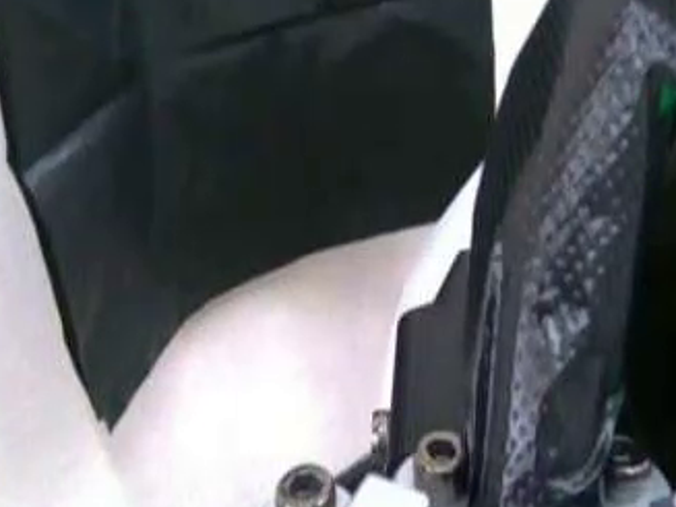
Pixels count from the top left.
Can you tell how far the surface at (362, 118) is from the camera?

16.4 inches.

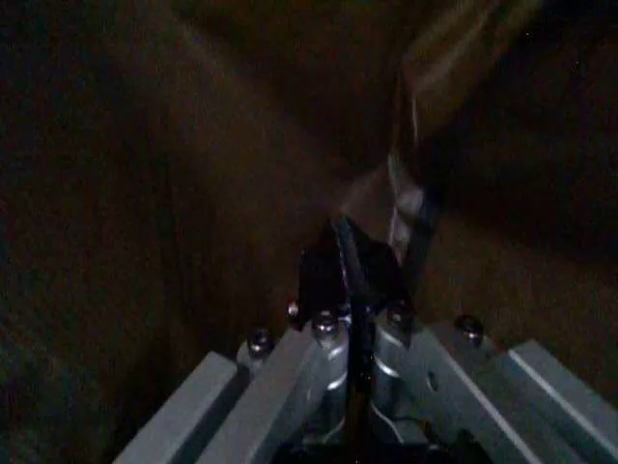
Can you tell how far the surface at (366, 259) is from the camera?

4.5 inches.

